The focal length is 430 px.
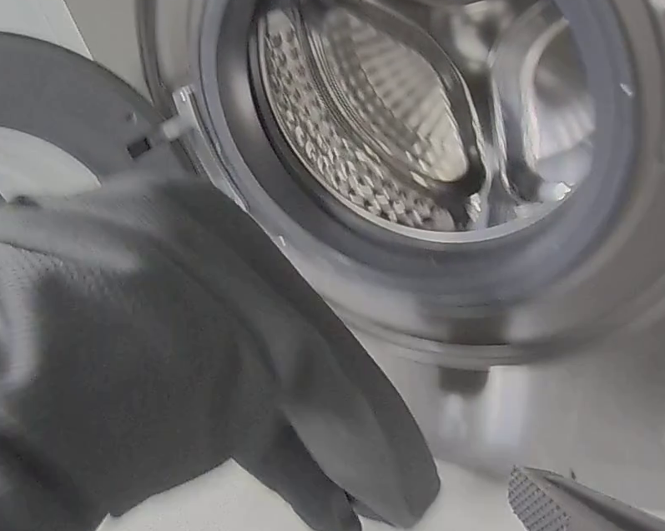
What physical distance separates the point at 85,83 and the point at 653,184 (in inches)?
16.37

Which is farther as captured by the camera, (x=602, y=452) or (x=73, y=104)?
(x=602, y=452)

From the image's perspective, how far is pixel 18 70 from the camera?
0.282 meters

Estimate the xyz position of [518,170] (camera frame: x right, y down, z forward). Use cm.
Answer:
(24.8, -12.4, 54.7)

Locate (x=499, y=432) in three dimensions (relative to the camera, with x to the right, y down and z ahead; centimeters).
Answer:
(17.2, 17.1, 41.8)

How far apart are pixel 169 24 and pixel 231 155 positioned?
0.420 ft

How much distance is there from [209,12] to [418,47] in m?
0.308

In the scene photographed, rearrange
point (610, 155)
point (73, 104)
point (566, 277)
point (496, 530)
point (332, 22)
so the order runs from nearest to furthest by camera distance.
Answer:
point (610, 155) < point (566, 277) < point (73, 104) < point (496, 530) < point (332, 22)

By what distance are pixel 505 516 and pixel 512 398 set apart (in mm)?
209

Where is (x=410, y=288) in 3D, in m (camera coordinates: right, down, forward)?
(0.067, 0.019, 0.371)

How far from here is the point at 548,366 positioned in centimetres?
33.0

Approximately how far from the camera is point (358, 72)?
569 mm

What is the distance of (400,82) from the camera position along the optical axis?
1.817 feet

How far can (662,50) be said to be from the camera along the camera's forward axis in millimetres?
170

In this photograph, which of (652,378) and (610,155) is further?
(652,378)

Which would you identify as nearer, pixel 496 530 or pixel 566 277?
pixel 566 277

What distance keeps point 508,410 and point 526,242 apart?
0.173 m

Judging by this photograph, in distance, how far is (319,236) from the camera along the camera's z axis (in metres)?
0.414

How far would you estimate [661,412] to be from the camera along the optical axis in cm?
29.3

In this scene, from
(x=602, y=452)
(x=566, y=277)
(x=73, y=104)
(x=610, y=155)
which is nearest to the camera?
(x=610, y=155)

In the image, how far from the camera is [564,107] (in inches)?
18.69

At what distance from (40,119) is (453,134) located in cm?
48.9

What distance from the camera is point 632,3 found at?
166 mm
